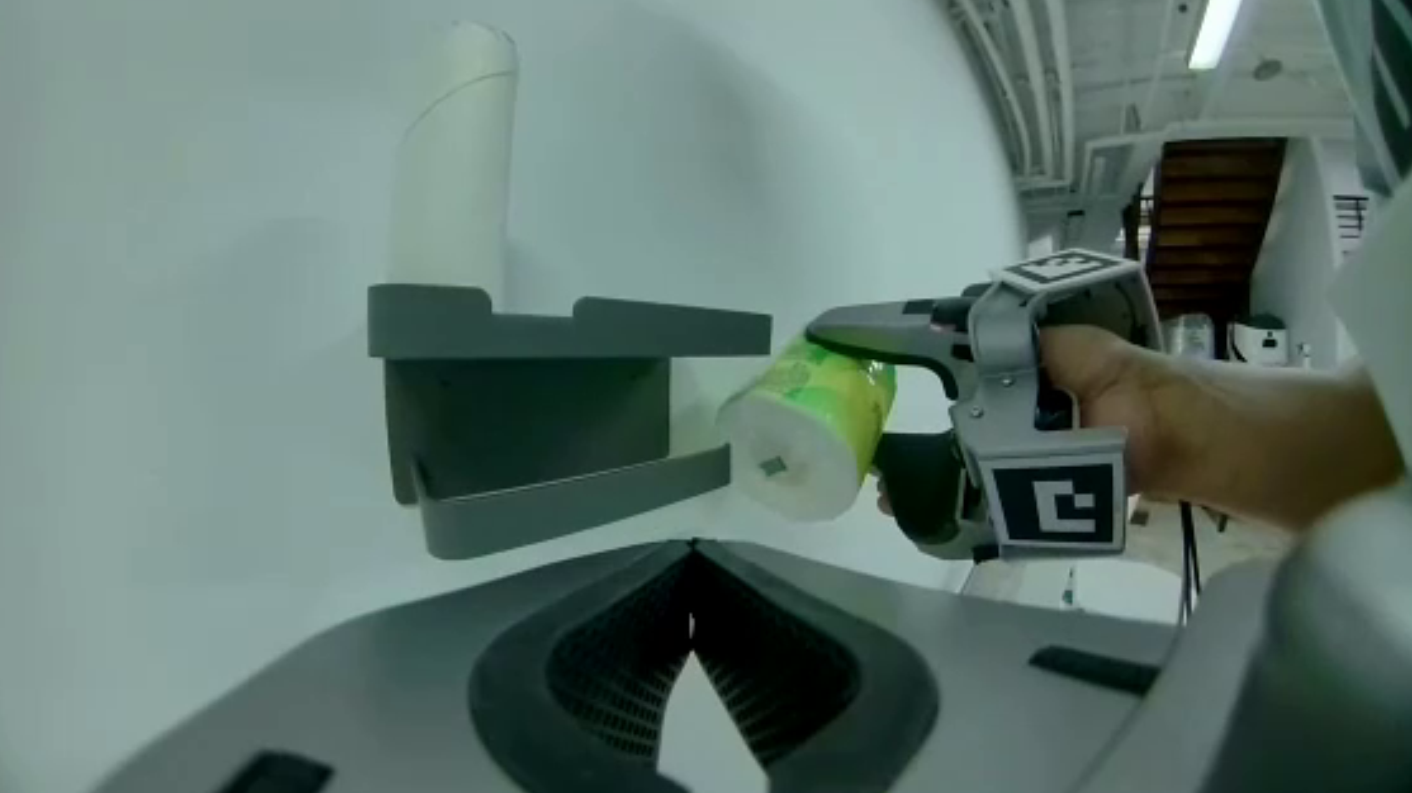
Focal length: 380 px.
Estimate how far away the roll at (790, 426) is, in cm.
21.3
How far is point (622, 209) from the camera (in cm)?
22.6
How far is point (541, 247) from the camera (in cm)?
19.5
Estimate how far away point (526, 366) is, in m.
0.193
